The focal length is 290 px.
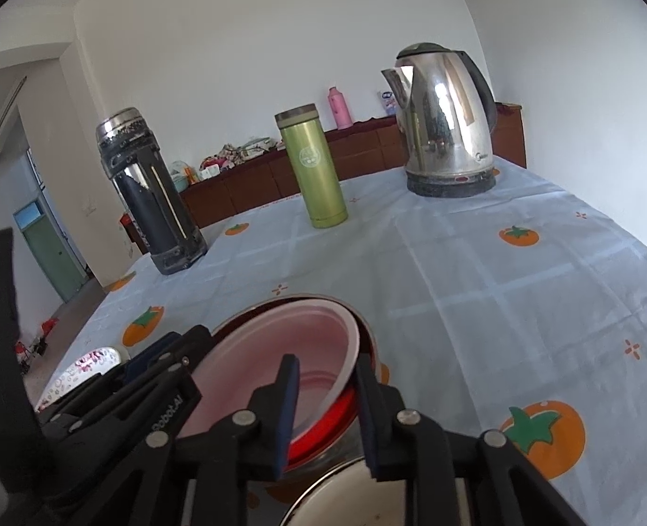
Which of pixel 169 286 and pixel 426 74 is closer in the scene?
pixel 426 74

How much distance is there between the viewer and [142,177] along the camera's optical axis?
0.411 meters

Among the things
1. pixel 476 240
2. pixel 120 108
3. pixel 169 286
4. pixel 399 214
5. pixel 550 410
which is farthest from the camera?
pixel 120 108

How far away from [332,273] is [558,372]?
0.803ft

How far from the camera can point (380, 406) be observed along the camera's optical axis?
76 mm

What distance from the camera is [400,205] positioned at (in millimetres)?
421

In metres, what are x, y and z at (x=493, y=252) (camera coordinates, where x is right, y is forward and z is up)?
(0.176, 0.263, 0.014)

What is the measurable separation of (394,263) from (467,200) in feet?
0.600

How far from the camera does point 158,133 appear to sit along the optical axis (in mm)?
2257

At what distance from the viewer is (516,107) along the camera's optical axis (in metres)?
1.606

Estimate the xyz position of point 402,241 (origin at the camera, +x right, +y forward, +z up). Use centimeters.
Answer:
(9.4, 33.3, 2.7)

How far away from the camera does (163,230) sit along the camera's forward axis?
18.10 inches

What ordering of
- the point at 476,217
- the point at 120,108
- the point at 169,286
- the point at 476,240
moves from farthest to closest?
the point at 120,108
the point at 169,286
the point at 476,217
the point at 476,240

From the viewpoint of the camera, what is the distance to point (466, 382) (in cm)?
16.0

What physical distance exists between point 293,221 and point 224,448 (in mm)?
460

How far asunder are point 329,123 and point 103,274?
3.438 meters

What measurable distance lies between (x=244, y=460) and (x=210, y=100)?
8.971 feet

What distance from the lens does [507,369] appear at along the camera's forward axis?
155mm

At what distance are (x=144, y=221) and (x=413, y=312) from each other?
0.467 m

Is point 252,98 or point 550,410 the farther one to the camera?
point 252,98

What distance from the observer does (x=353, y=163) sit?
2.027 metres

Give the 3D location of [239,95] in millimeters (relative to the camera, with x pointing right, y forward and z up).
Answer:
(-707, 2103, 1459)

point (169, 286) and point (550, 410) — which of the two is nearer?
point (550, 410)
